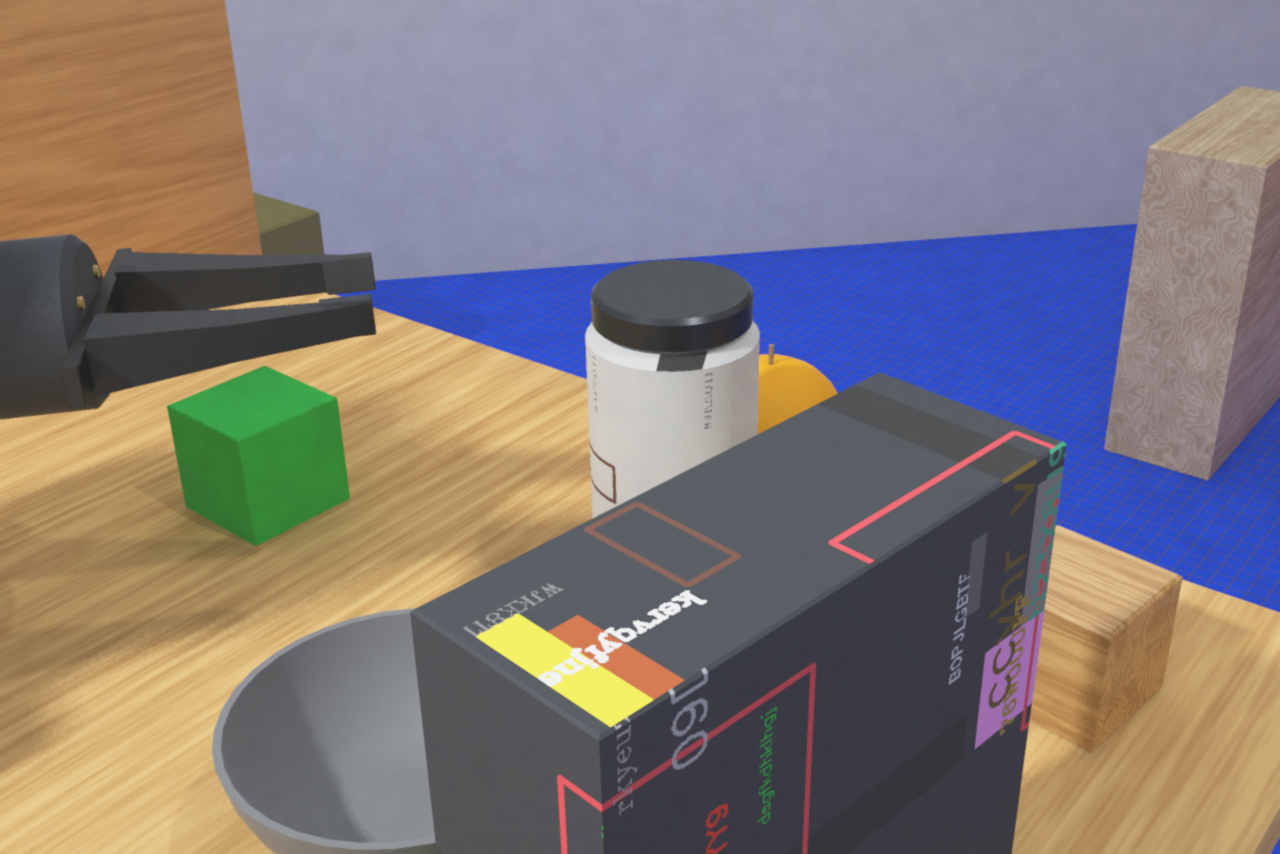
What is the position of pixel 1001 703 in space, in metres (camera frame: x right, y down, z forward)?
(0.098, 0.075, 0.401)

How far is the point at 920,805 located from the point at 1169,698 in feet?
0.828

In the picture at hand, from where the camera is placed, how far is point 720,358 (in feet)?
1.894

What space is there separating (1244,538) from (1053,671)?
6.245 ft

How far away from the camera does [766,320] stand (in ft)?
10.056

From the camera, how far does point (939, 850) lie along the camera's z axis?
15.93 inches

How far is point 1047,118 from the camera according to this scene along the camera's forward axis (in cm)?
336.3

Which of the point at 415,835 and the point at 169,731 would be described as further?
the point at 169,731

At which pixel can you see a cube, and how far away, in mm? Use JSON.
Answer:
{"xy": [259, 453], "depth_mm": 693}

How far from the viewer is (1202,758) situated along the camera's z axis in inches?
22.23

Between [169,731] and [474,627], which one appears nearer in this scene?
[474,627]

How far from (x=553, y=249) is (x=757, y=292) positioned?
0.478 metres

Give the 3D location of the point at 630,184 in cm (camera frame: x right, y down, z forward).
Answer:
(-2.1, -53.7, 328.3)

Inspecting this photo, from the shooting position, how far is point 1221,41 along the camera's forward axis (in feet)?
10.961

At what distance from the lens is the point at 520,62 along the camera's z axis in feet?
10.237

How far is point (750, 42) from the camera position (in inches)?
125.05

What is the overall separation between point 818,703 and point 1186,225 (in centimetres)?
217.0

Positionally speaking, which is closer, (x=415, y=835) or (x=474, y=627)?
(x=474, y=627)
